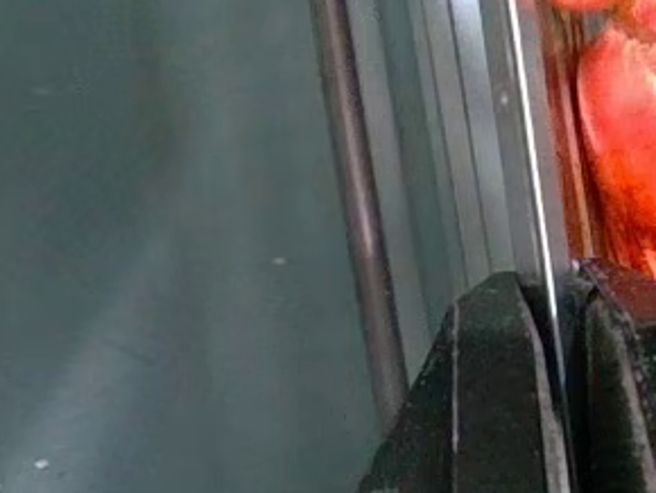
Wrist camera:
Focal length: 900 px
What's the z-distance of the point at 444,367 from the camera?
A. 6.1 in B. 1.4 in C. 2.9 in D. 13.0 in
C.

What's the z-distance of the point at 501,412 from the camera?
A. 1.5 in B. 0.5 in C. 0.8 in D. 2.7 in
D.

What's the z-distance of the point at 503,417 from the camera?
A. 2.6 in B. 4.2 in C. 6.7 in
A.

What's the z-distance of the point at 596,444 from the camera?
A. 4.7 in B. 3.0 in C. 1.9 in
B.

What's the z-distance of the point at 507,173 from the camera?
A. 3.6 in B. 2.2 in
A.

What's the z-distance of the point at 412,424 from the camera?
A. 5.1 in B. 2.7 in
B.

